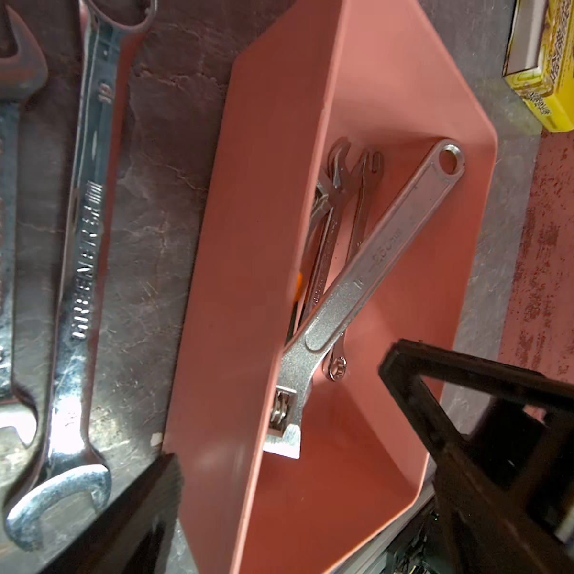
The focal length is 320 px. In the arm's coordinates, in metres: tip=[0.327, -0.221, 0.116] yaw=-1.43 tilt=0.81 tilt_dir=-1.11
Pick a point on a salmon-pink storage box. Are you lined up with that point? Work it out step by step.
Salmon-pink storage box: at (275, 529)
Spot straight below the gripper: (246, 416)
Offset right in the image ≈ 0.022 m
Offset up in the image ≈ -0.076 m
Image right, in the arm's axes = (cos(yaw), sin(yaw)) = (cos(-1.43), sin(-1.43)) = (0.140, -0.990)
Image up, in the arm's axes = (-sin(yaw), cos(yaw)) = (0.990, 0.140)
Move = offset right · image right + offset up · image up = 0.022 · (0.140, -0.990) + (-0.076) · (0.990, 0.140) = (-0.072, -0.032) m
Goal = tip + move = (0.327, -0.221) + (-0.072, -0.032) = (0.255, -0.253) m
Distance to move = √((-0.072)² + (-0.032)²) = 0.079 m
Lined up (within 0.02 m)? 0.079 ≥ 0.02, so no
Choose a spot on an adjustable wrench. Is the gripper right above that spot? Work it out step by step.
Adjustable wrench: at (409, 212)
Spot straight below the gripper: (246, 416)
Offset right in the image ≈ 0.135 m
Offset up in the image ≈ 0.064 m
Image right, in the arm's axes = (cos(yaw), sin(yaw)) = (cos(-1.43), sin(-1.43)) = (0.140, -0.990)
Image up, in the arm's axes = (-sin(yaw), cos(yaw)) = (0.990, 0.140)
Move = offset right · image right + offset up · image up = 0.135 · (0.140, -0.990) + 0.064 · (0.990, 0.140) = (0.082, -0.125) m
Goal = tip + move = (0.327, -0.221) + (0.082, -0.125) = (0.409, -0.346) m
Distance to move = √(0.082² + (-0.125)²) = 0.149 m
Lined up (within 0.02 m)? 0.149 ≥ 0.02, so no
